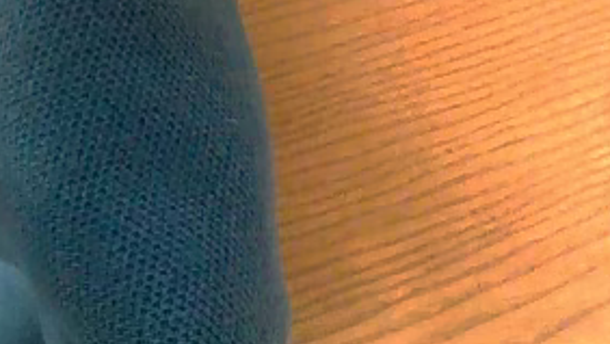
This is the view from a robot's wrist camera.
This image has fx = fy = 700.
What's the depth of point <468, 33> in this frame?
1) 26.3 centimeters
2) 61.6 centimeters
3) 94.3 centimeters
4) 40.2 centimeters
1

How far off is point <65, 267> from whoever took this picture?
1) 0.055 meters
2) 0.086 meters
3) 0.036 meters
2

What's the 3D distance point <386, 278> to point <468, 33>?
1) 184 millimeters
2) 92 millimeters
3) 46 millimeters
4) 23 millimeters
2

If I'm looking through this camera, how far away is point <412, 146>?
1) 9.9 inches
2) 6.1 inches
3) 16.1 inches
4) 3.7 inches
1

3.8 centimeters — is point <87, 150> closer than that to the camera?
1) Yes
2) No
2

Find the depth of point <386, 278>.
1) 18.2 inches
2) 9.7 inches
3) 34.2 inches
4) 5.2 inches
2

